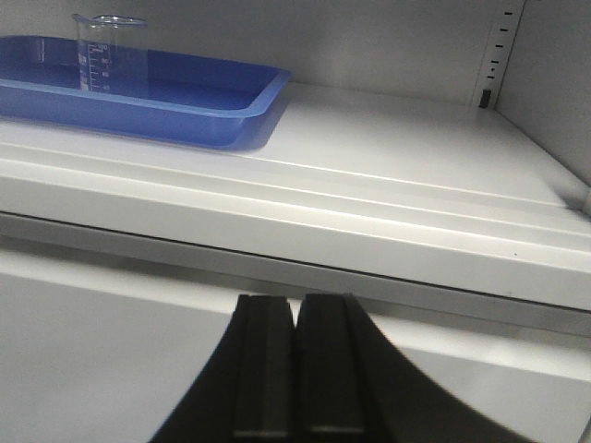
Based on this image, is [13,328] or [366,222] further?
[13,328]

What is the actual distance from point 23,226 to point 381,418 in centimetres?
28.1

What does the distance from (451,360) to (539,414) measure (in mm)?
67

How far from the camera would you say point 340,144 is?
38.7 cm

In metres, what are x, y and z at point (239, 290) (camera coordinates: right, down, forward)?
(-0.034, 0.051, 0.276)

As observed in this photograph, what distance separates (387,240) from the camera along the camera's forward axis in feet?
0.815

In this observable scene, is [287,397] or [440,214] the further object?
[440,214]

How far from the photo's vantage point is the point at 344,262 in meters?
0.257

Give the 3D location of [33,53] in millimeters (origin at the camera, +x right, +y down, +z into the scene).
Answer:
(-309, -180, 545)

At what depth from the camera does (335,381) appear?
0.264 feet

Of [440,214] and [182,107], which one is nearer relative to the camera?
[440,214]

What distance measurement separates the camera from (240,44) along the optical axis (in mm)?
654

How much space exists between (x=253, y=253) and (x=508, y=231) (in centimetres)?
14.7

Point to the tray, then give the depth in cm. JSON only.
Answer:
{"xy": [212, 101], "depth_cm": 47.0}

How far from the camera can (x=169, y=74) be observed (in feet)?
1.803

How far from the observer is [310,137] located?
397mm

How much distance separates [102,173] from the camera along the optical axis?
10.80 inches

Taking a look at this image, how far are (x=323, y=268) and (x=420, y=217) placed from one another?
0.065m
